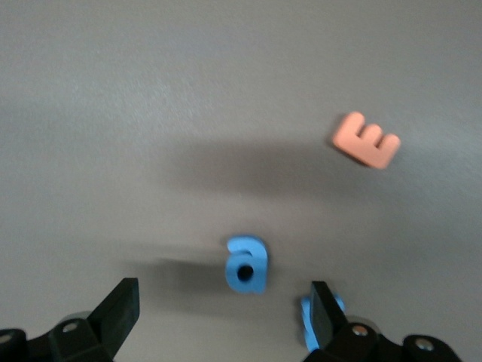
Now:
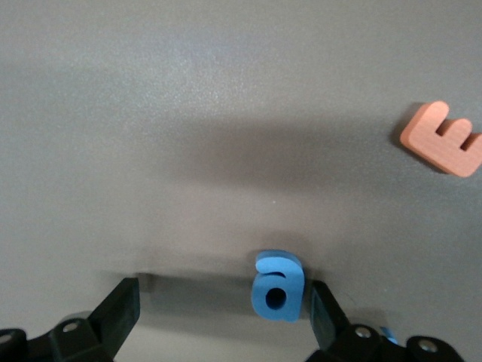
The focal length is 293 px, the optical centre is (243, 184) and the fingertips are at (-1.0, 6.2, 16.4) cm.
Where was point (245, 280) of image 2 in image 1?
[220, 261]
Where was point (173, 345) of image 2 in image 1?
[165, 323]
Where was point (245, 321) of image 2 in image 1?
[224, 297]
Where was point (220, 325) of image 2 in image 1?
[204, 303]
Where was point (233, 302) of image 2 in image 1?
[211, 280]
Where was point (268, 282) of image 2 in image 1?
[238, 260]
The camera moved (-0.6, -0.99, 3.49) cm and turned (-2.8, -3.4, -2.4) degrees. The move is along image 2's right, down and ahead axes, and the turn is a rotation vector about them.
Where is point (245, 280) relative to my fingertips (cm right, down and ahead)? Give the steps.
In image 1: (220, 261)
Lens distortion: small
Corrected for the turn = (220, 261) rotated by (2.8, 3.4, 2.4) degrees = (235, 245)
Parallax in y = 245 − 280 = -35 px
Pixels from centre = 245 − 184 = 61 px
Depth = (focal length × move down − pixels from centre × move ahead) ÷ parallax = (293 × (-0.99) − 61 × 3.49) ÷ (-35) = (-290.07 − 212.89) ÷ (-35) = -502.96 ÷ (-35) = 14.4 cm
Right of the camera = (x − centre x) × depth ÷ focal length = (245 − 243) × 14.4 ÷ 293 = 0.1 cm
Down from the camera = (y − centre y) × depth ÷ focal length = (280 − 184) × 14.4 ÷ 293 = 4.7 cm
From the fingertips = (right, down, depth) − fingertips = (0.1, 4.7, 14.4) − (-1.0, 6.2, 16.4) = (1.1, -1.5, -2.0) cm
Between the fingers? maybe
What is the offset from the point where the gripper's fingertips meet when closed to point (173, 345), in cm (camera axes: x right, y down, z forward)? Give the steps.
In image 1: (165, 323)
Lens distortion: small
Corrected for the turn = (165, 323) rotated by (2.8, 3.4, 2.4) degrees = (180, 301)
Parallax in y = 301 − 345 = -44 px
Pixels from centre = 301 − 184 = 117 px
Depth = (focal length × move down − pixels from centre × move ahead) ÷ parallax = (293 × (-0.99) − 117 × 3.49) ÷ (-44) = (-290.07 − 408.33) ÷ (-44) = -698.4 ÷ (-44) = 15.9 cm
Right of the camera = (x − centre x) × depth ÷ focal length = (173 − 243) × 15.9 ÷ 293 = -3.8 cm
Down from the camera = (y − centre y) × depth ÷ focal length = (345 − 184) × 15.9 ÷ 293 = 8.7 cm
From the fingertips = (right, down, depth) − fingertips = (-3.8, 8.7, 15.9) − (-1.0, 6.2, 16.4) = (-2.8, 2.5, -0.5) cm
Between the fingers? no
